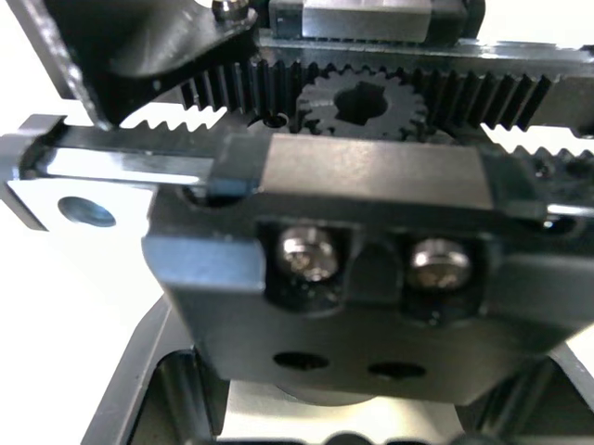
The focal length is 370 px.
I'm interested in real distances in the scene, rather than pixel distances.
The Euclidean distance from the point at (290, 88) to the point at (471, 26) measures 3.2 cm.
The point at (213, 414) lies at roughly 7.7 cm from the camera.
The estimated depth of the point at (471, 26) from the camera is 6.1 cm.
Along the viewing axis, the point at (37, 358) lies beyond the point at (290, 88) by 2.4 cm.
